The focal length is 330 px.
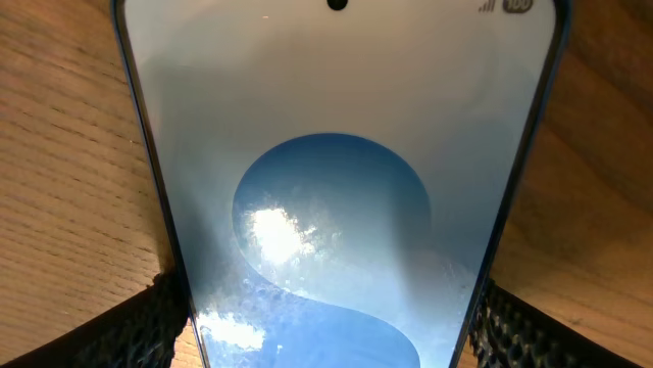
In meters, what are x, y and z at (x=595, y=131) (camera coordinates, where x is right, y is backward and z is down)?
(0.057, -0.070, -0.011)

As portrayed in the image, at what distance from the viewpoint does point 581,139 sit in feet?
0.233

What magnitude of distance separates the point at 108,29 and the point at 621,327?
0.499 feet

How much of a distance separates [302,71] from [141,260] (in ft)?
0.224

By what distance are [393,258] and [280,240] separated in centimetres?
2.8

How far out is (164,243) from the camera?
0.286 ft

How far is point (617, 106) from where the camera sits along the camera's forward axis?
67 millimetres

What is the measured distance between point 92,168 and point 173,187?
21 mm

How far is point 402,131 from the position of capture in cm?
6.7

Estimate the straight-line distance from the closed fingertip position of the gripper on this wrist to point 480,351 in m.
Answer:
0.048

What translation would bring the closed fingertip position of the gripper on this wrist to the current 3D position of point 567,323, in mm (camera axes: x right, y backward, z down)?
(72, -2, 8)

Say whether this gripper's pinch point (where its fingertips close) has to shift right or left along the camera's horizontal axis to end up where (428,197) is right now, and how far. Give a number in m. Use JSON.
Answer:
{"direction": "right", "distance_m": 0.023}

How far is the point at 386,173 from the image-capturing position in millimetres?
71

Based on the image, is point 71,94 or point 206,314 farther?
point 206,314

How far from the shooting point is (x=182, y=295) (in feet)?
0.311

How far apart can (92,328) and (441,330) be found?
8.3cm

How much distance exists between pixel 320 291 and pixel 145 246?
1.89 inches

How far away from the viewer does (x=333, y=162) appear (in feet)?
0.230

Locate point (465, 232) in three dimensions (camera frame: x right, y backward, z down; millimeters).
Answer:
(32, -78, 11)

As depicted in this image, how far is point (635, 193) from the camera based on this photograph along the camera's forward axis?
0.251ft

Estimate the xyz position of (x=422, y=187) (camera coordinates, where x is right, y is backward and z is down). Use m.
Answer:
(0.021, -0.073, 0.001)

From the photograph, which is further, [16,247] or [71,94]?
[16,247]

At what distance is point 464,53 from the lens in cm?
6.1

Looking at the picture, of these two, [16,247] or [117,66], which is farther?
[16,247]
